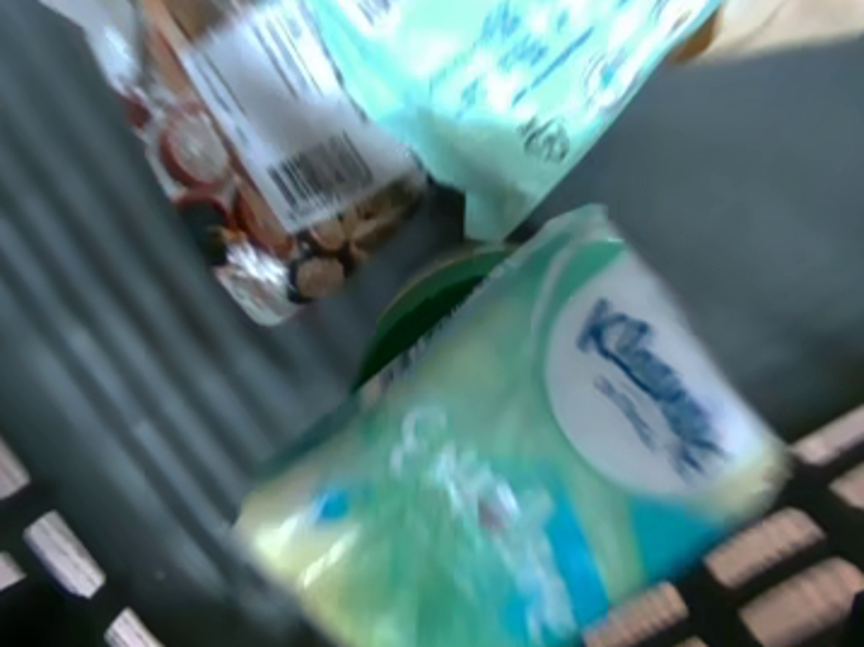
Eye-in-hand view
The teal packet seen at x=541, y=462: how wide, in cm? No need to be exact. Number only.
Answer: 5
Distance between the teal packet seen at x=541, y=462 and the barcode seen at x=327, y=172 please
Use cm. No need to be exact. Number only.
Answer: 10
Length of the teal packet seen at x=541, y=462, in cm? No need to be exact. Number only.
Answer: 7
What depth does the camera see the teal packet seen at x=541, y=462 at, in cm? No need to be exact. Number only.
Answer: 12
